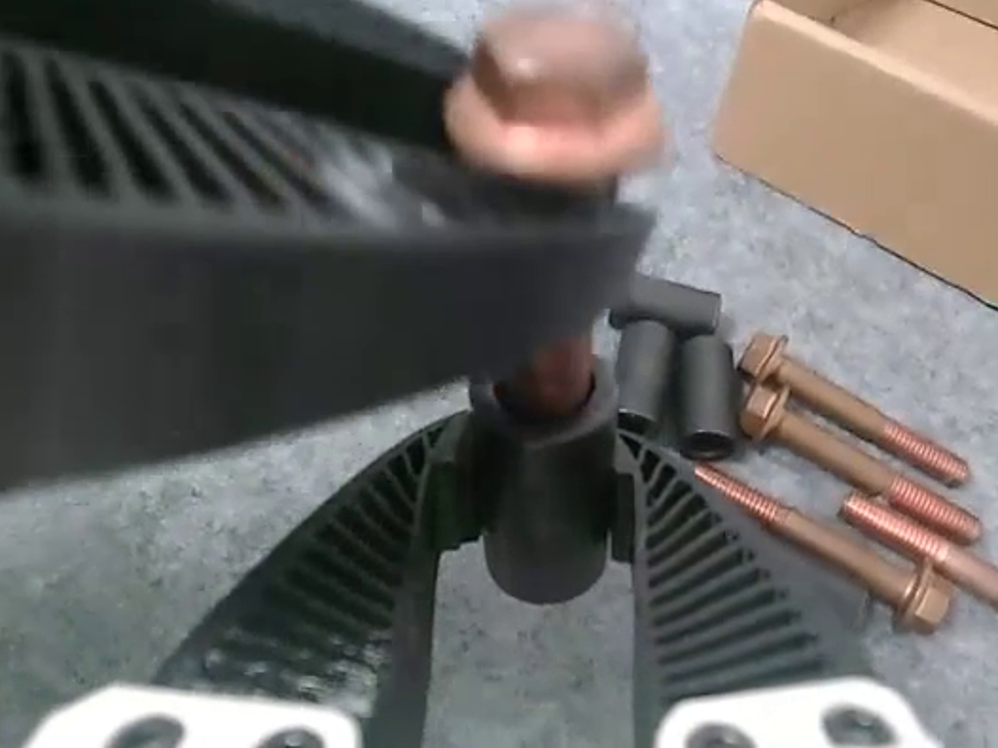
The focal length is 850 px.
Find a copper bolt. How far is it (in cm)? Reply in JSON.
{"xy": [766, 360], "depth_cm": 26.5}
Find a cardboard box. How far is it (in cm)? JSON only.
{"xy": [955, 160], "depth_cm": 28.3}
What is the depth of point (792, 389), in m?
0.266
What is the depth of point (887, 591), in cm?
22.8
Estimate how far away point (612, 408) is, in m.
0.114
